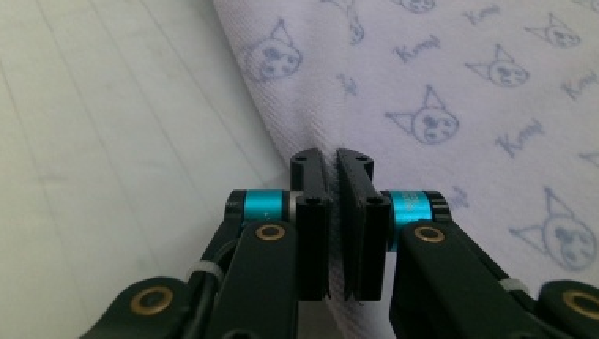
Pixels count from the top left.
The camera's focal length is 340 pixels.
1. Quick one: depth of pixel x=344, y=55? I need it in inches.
5.4
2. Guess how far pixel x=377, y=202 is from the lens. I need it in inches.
3.0
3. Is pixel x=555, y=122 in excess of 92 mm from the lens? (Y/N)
Y
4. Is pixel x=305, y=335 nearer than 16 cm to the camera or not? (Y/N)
Y
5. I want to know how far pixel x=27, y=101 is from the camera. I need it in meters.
0.119
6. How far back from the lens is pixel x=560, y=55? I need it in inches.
7.2
